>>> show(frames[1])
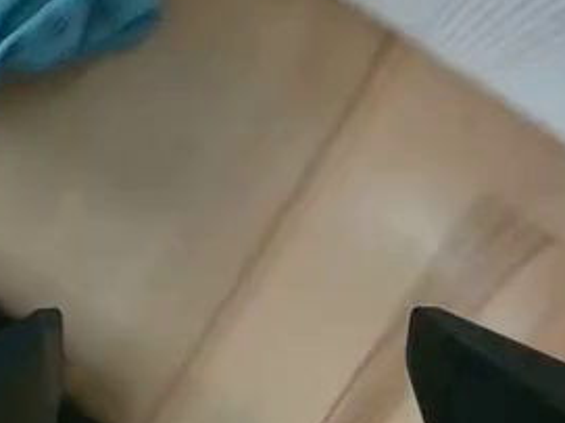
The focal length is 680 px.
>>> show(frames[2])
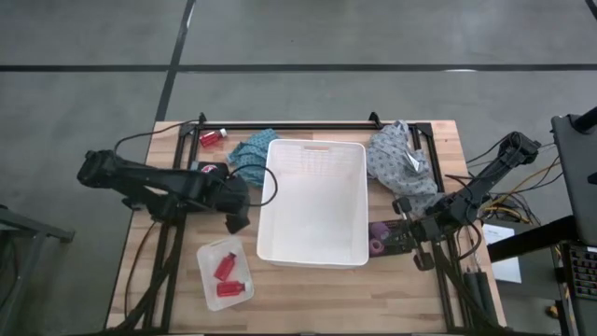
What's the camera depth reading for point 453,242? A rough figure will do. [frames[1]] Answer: About 263 mm from the camera.
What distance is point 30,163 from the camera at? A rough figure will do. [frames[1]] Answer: 265 mm from the camera.
